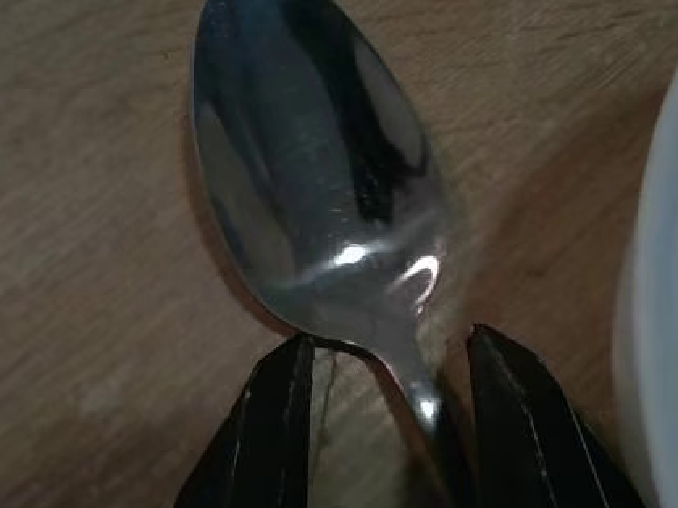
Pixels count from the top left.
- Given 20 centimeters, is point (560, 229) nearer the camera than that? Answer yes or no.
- yes
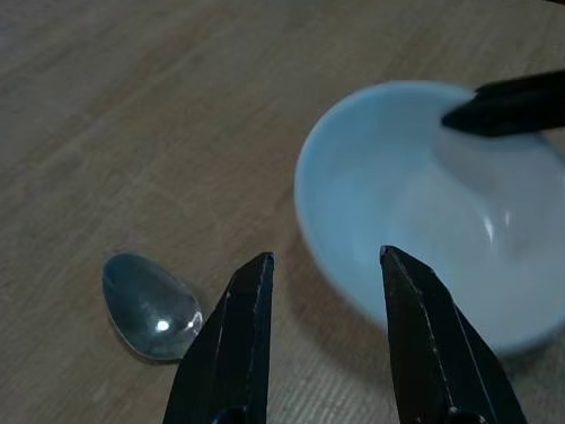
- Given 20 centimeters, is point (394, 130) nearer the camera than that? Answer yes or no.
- no
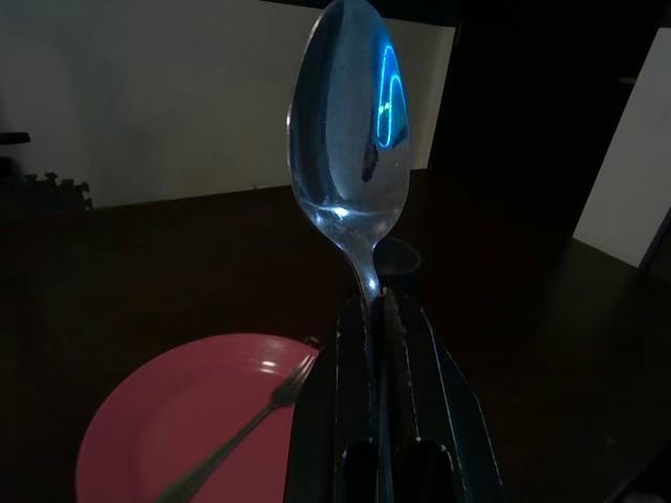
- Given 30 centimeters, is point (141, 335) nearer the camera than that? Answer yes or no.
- no
